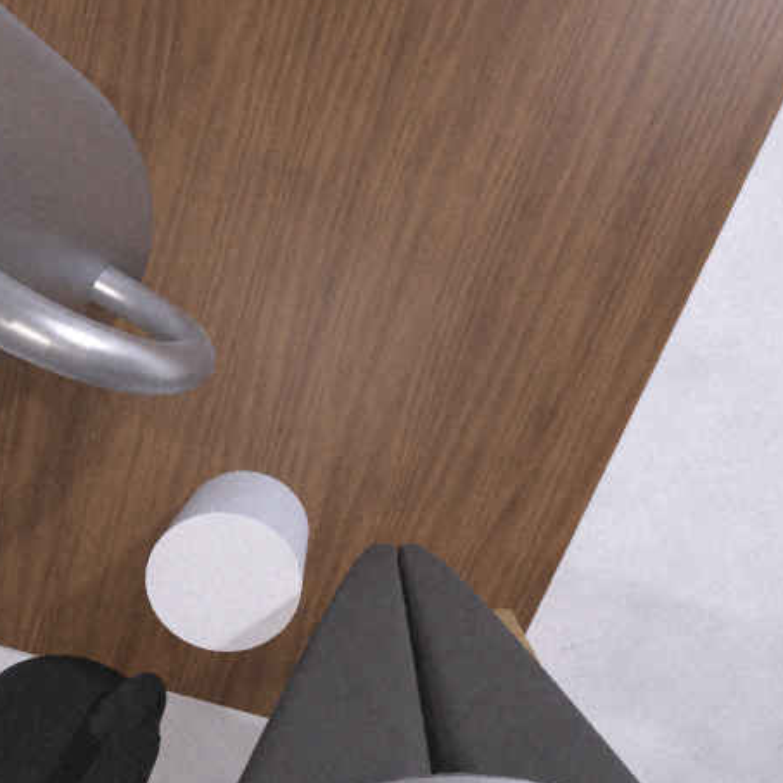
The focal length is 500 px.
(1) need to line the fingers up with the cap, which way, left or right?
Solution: left
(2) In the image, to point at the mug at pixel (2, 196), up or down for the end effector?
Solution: up
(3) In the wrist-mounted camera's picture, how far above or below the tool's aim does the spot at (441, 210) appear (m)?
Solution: 0.096 up
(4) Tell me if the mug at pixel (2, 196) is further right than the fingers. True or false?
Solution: False.
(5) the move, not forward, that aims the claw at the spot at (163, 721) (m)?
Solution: 0.081 to the left, then 0.079 down
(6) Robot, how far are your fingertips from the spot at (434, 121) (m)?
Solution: 0.123
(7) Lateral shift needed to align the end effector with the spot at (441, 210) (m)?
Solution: 0.013 to the right
